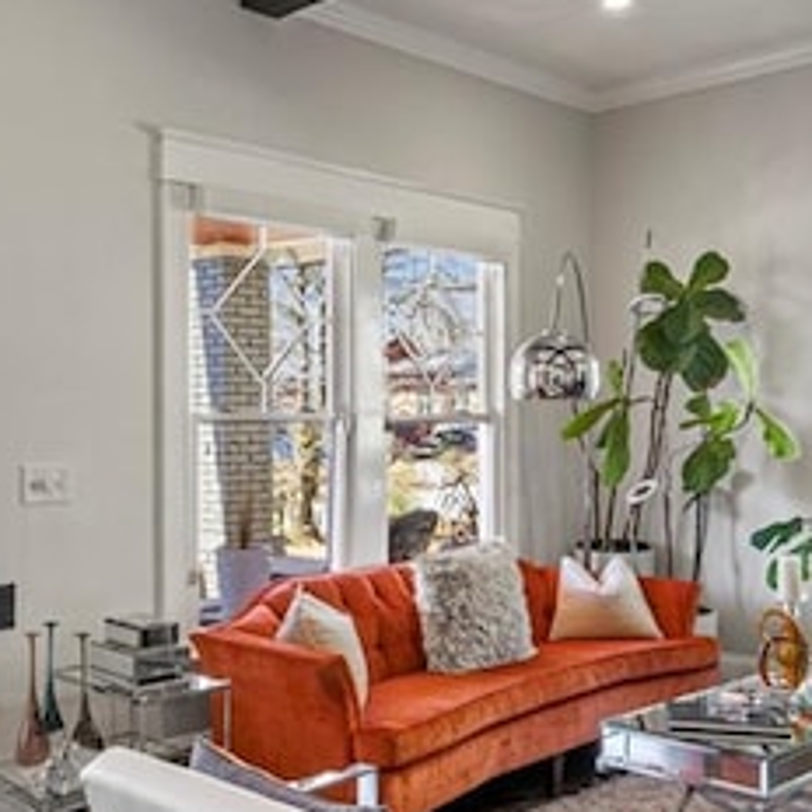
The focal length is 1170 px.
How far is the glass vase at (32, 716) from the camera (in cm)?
348.8
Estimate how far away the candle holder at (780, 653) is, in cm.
366.4
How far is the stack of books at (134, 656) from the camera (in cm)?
366.6
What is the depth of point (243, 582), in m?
4.559
